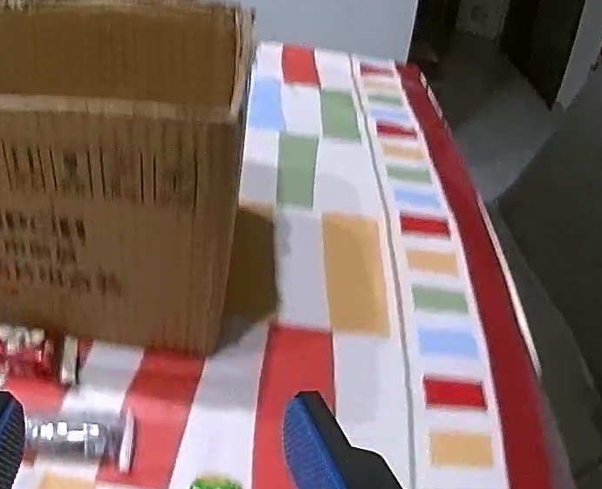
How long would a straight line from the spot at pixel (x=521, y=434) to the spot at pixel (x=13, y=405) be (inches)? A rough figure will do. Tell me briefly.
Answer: About 11 in.
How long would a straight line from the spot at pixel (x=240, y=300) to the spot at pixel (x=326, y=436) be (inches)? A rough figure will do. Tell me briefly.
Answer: About 9 in.
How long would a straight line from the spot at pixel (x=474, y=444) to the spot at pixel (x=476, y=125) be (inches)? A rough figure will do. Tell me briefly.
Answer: About 86 in.
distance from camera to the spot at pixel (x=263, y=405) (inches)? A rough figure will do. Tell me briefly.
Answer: Roughly 11 in from the viewpoint.
